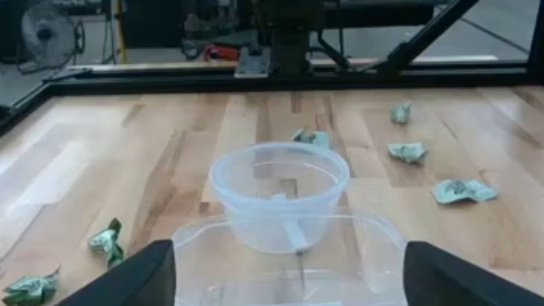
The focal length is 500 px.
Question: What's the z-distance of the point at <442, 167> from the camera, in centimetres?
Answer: 49.1 cm

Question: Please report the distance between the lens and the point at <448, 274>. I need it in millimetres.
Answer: 88 mm

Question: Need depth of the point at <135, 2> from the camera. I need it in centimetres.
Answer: 107.3 cm

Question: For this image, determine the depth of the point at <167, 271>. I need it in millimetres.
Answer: 93 mm

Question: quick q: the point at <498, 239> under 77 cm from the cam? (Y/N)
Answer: Y

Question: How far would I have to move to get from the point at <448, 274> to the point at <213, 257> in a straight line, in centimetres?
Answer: 28.6 cm

